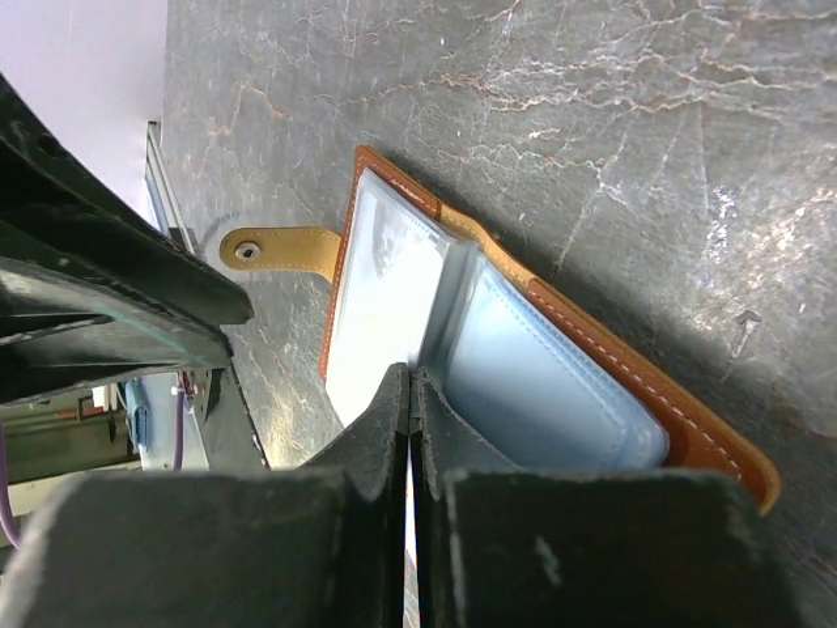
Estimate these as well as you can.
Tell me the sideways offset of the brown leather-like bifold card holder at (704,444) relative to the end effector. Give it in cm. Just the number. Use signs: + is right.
+4.8
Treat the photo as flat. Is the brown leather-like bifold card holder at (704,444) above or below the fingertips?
below
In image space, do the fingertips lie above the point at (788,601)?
yes
